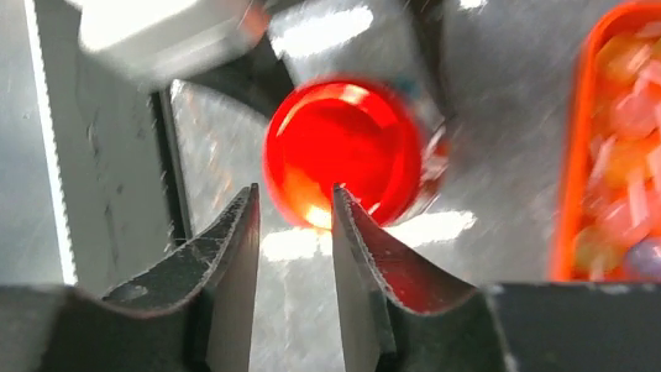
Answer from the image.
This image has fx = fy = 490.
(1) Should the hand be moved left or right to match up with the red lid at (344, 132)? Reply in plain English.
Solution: With the gripper as reference, the red lid at (344, 132) sits to the right.
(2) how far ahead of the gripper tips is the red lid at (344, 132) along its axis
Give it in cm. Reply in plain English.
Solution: The axial distance from the jaws to the red lid at (344, 132) is 3.9 centimetres.
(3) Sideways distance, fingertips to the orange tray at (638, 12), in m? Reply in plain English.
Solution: Seen from the wrist camera, the orange tray at (638, 12) is offset from the fingertips by 0.151 metres to the right.
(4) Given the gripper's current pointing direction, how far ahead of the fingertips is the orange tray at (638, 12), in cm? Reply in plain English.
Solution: Counting only the direction the gripper points, the orange tray at (638, 12) is ahead of the jaw tips by 9.5 centimetres.
